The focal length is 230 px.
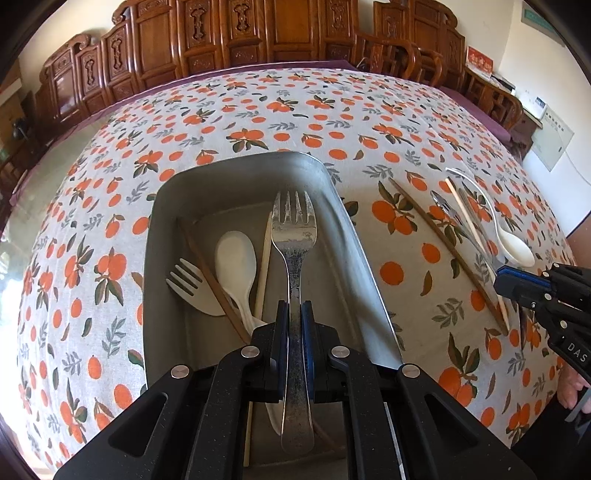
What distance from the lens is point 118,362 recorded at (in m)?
0.12

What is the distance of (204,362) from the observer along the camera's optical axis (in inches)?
5.20

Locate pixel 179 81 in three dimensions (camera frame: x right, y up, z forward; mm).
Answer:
(-561, 825, 761)

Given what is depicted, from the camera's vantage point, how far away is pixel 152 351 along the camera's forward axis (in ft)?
0.30

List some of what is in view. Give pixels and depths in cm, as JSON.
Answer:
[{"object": "pale chopstick", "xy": [265, 266], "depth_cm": 16.5}, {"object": "grey metal tray", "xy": [240, 174], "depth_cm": 16.5}, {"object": "metal fork", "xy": [294, 225], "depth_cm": 13.7}, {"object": "white plastic fork", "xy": [190, 286], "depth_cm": 14.2}, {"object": "white spoon", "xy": [236, 259], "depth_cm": 15.3}, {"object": "brown chopstick", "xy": [211, 277], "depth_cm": 14.5}]

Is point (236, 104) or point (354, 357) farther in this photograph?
point (236, 104)

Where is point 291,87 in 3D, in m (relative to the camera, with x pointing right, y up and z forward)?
(-0.007, 0.323, 0.363)

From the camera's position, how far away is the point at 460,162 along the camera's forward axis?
0.26 m

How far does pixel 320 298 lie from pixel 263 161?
0.358 ft

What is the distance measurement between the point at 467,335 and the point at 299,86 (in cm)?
47.4

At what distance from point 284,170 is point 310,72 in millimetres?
459

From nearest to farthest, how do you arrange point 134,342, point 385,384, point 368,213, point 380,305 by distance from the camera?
1. point 385,384
2. point 380,305
3. point 134,342
4. point 368,213

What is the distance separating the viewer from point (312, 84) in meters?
0.38

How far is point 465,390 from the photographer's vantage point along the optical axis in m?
0.12

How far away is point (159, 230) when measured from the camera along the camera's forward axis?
0.432 ft

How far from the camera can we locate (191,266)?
144 millimetres

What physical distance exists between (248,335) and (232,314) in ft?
0.06

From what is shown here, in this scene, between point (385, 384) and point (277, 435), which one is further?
point (277, 435)
